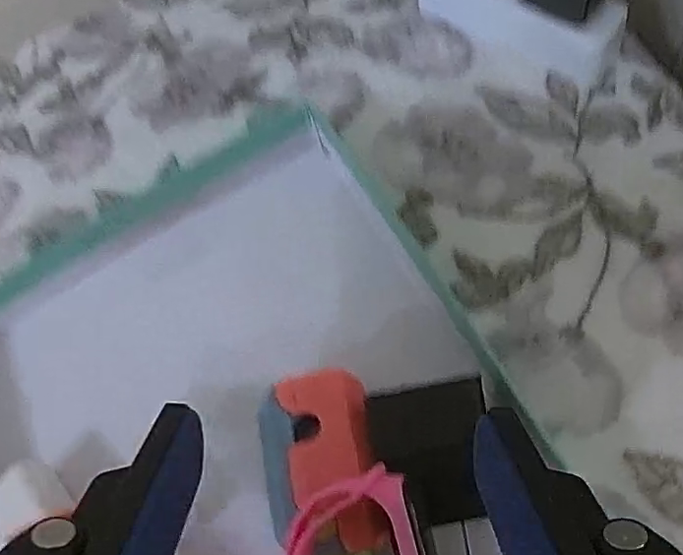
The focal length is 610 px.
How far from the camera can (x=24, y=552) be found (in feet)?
0.23

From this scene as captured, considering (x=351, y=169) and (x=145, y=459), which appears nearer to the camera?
(x=145, y=459)

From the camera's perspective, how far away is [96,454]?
251mm

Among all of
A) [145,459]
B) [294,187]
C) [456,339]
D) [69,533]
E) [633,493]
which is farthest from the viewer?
[294,187]

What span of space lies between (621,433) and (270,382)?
0.480ft

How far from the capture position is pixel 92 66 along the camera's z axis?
0.37 metres

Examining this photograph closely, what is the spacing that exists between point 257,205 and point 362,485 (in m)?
0.16

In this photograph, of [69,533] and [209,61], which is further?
[209,61]

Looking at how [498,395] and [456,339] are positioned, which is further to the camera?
[456,339]

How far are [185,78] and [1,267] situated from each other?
0.16 metres

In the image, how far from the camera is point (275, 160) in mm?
295

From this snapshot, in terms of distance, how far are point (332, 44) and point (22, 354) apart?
0.799ft

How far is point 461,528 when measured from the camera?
0.21 m

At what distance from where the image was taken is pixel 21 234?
31.4cm

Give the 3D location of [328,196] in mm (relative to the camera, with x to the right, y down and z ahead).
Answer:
(-6, -39, 287)

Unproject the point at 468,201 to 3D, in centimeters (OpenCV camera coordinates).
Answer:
(5.9, -3.5, 27.6)

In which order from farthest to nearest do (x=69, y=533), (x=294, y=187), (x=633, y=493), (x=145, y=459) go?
(x=294, y=187)
(x=633, y=493)
(x=145, y=459)
(x=69, y=533)

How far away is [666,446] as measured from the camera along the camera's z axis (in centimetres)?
21.1

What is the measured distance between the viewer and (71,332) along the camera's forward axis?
280mm

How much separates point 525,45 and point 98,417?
0.29 metres

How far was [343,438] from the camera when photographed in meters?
0.21

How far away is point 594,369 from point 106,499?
0.661 feet

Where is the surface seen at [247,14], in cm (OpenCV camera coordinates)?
(-6.0, -17.0, 36.2)
